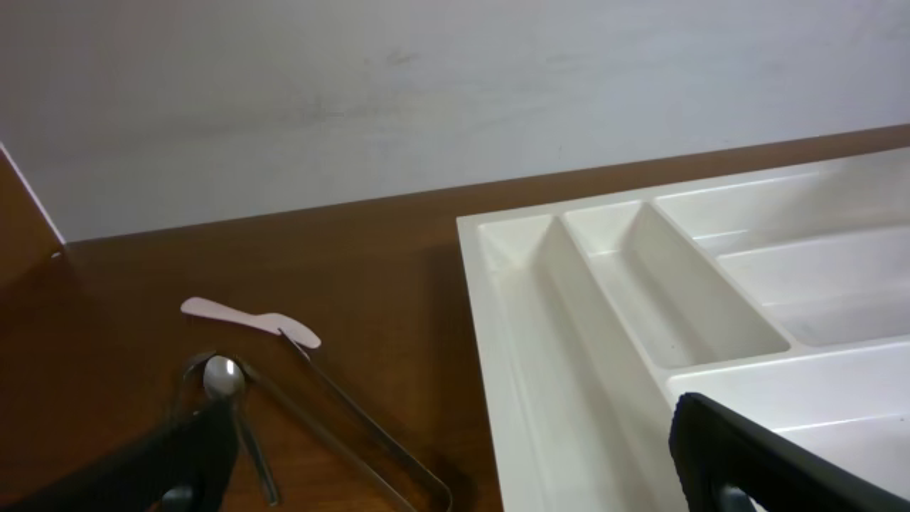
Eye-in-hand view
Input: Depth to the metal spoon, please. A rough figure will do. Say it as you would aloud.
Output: thirty-four centimetres
